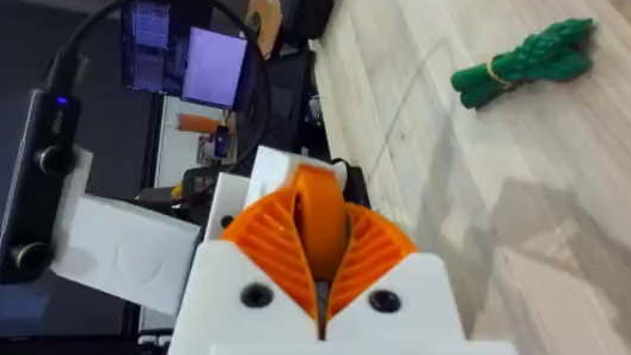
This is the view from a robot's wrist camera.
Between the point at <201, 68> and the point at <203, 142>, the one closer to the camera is the point at <201, 68>.
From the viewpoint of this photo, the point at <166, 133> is 8 ft away.
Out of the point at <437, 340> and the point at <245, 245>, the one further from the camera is the point at <245, 245>.
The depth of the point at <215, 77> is 6 ft.
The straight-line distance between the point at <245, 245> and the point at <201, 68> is 6 ft.
